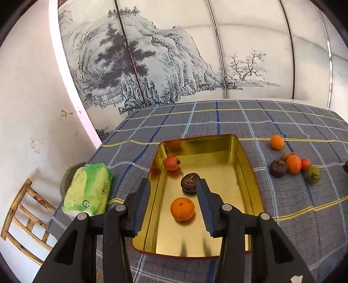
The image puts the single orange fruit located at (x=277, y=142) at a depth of 25.1 cm.
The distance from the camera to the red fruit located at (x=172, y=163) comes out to 28.0 cm.
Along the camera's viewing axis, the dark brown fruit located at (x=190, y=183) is 23.5 cm out.
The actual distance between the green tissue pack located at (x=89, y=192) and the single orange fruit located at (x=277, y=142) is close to 43.1 cm.
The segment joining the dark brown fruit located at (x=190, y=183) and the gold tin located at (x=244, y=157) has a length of 11.2 cm.
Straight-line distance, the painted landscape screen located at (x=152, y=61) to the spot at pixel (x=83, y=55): 49.6 cm.
